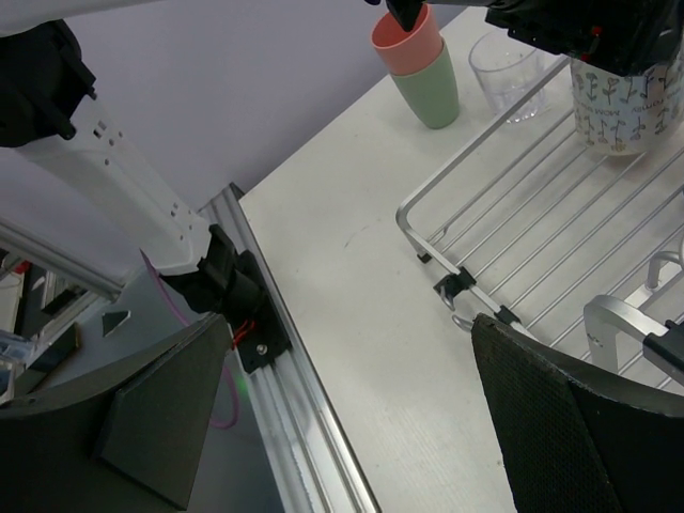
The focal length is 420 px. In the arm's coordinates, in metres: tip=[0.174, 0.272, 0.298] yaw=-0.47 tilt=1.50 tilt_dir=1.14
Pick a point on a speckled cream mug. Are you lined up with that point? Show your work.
Speckled cream mug: at (627, 114)
Spot straight below the gripper: (510, 455)
Gap right in the picture: about 0.167 m
Gap up in the picture: about 0.230 m
Picture right, in the arm's axes = (cos(yaw), sin(yaw)) = (cos(-0.47), sin(-0.47)) = (0.892, -0.453)
Picture up, in the arm's axes = (-sin(yaw), cos(yaw)) = (0.453, 0.892)
Move = gap right * picture right + gap up * picture up = 0.167 * (0.892, -0.453) + 0.230 * (0.453, 0.892) = (0.253, 0.130) m
Target = tip + move = (0.174, 0.272) + (0.253, 0.130) = (0.427, 0.402) m
Distance to move = sqrt(0.253^2 + 0.130^2) = 0.284 m
Lined up (within 0.02 m)? 0.284 >= 0.02, so no
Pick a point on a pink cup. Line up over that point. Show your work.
Pink cup: at (407, 52)
Spot straight below the gripper: (510, 455)
Gap right in the picture: about 0.000 m
Gap up in the picture: about 0.411 m
Picture right, in the arm's axes = (cos(yaw), sin(yaw)) = (cos(-0.47), sin(-0.47)) = (0.892, -0.453)
Picture up, in the arm's axes = (-sin(yaw), cos(yaw)) = (0.453, 0.892)
Move = gap right * picture right + gap up * picture up = 0.000 * (0.892, -0.453) + 0.411 * (0.453, 0.892) = (0.186, 0.367) m
Target = tip + move = (0.174, 0.272) + (0.186, 0.367) = (0.360, 0.639) m
Distance to move = sqrt(0.186^2 + 0.367^2) = 0.411 m
Lined up before moving (within 0.02 m)? 0.411 >= 0.02, so no
